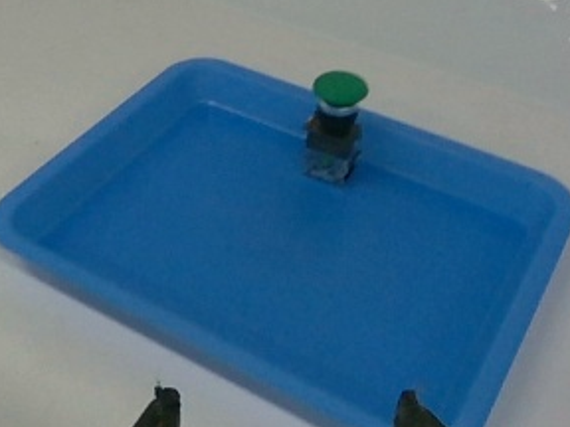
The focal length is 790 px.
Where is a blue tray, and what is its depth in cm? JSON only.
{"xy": [396, 279], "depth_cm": 50.7}
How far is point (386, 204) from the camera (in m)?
0.559
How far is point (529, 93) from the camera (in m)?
0.672
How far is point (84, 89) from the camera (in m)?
0.671
